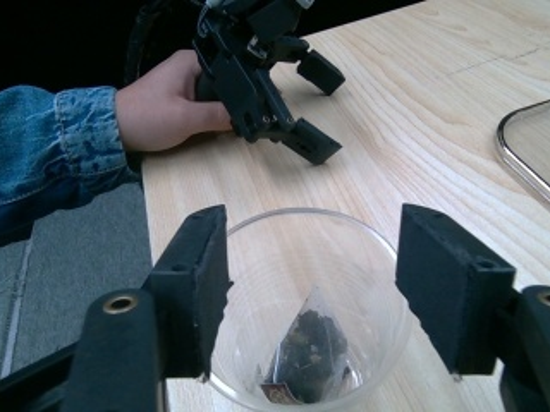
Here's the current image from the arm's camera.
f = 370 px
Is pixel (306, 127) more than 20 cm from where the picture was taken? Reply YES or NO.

YES

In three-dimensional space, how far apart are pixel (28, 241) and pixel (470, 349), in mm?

1500 mm

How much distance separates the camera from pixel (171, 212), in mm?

279 mm

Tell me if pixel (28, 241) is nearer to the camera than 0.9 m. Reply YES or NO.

NO

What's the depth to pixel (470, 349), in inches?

2.9 in

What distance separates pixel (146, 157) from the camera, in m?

0.324 m

